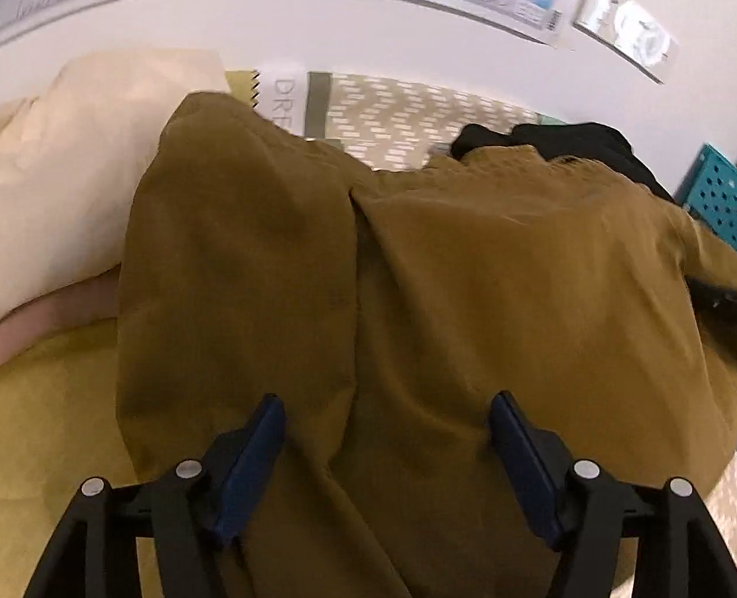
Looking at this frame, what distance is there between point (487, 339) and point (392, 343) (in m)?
0.04

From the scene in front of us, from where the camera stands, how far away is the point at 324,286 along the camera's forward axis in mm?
137

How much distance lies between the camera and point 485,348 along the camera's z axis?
12.9 centimetres

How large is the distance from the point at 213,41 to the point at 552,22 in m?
0.37

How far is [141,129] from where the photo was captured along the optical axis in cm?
13.1

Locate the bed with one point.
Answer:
[6,430]

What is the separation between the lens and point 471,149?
0.844 ft

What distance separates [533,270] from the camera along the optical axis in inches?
5.74

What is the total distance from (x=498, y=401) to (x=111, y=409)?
154 millimetres

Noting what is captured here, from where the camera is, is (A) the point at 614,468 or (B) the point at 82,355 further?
(B) the point at 82,355

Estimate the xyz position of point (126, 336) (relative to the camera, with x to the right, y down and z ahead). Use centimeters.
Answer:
(-9.0, 1.3, 10.9)

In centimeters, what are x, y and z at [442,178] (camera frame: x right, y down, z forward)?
(4.6, -7.7, 21.3)

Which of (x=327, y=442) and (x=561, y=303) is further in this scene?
(x=561, y=303)

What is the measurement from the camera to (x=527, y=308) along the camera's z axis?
0.14 meters

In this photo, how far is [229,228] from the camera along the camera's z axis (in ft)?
0.43

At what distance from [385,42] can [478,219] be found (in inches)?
10.11

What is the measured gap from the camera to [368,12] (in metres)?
0.26

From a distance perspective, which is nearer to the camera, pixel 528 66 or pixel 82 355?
pixel 82 355
